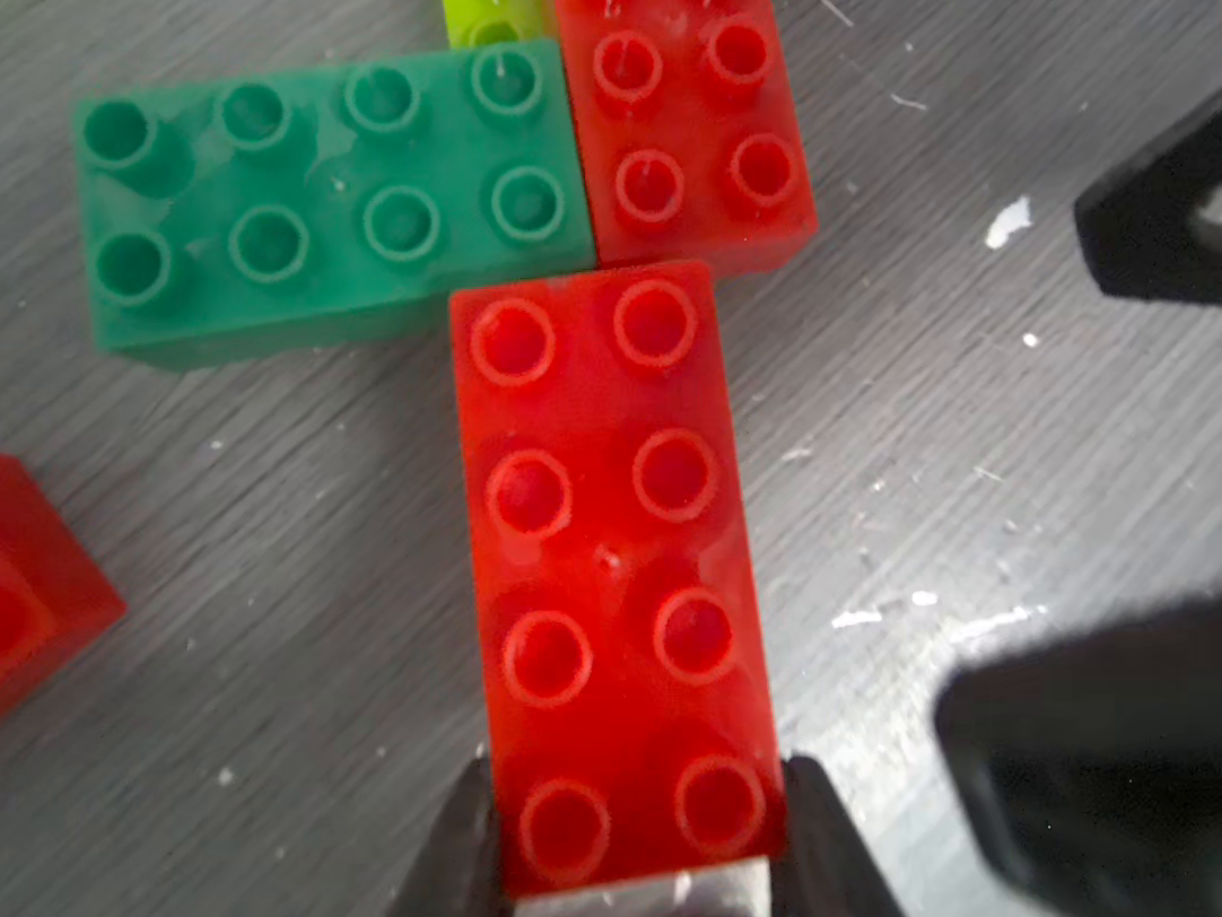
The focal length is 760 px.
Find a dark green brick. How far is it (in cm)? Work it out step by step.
Pixel: (297, 203)
Edges: (86, 240), (579, 176)
Size in pixels = sqrt((579 - 86)^2 + (240 - 176)^2) = 497 px
True size: about 6.2 cm
Depth = focal length * true size / size in pixels = 760 * 6.2 / 497 = 9.5 cm
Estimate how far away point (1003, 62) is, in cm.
15.8
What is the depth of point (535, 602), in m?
0.081
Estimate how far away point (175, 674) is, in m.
0.122
